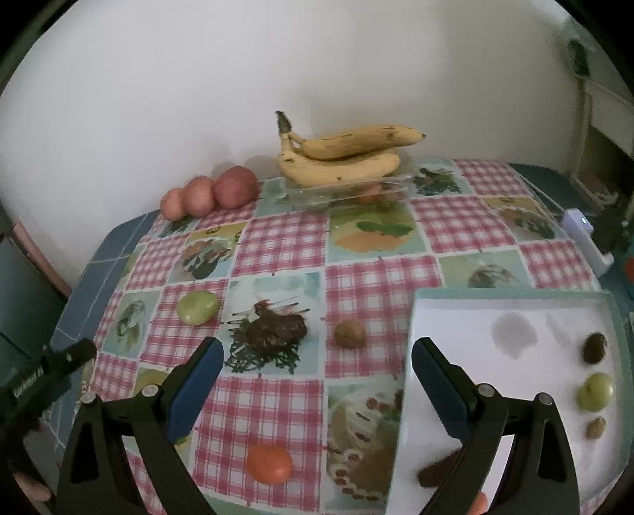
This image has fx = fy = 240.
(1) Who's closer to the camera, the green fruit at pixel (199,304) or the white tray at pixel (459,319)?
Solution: From the camera's viewpoint, the closer of the green fruit at pixel (199,304) and the white tray at pixel (459,319) is the white tray.
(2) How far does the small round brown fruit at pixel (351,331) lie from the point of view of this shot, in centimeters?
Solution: From the lens, the small round brown fruit at pixel (351,331) is about 20.3 centimeters away.
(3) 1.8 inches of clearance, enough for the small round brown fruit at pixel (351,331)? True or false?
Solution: true
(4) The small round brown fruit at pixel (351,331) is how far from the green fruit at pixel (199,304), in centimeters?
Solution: Measured in 3D, the distance from the green fruit at pixel (199,304) to the small round brown fruit at pixel (351,331) is 16.7 centimeters.
